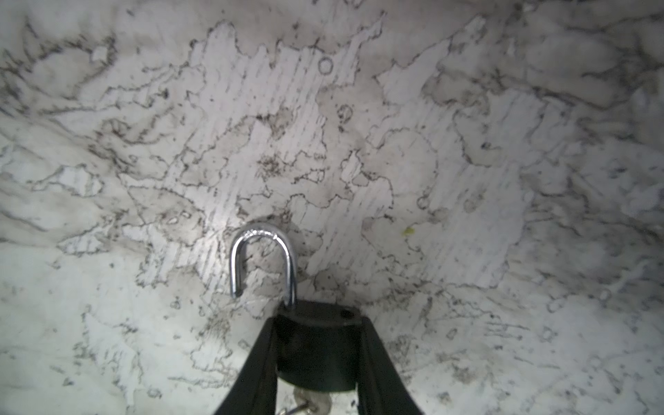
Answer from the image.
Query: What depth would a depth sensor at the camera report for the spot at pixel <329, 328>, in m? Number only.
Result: 0.082
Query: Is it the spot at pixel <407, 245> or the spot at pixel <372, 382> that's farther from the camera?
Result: spot at pixel <407, 245>
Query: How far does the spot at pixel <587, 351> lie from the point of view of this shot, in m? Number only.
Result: 0.100
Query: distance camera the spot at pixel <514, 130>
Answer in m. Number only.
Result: 0.083
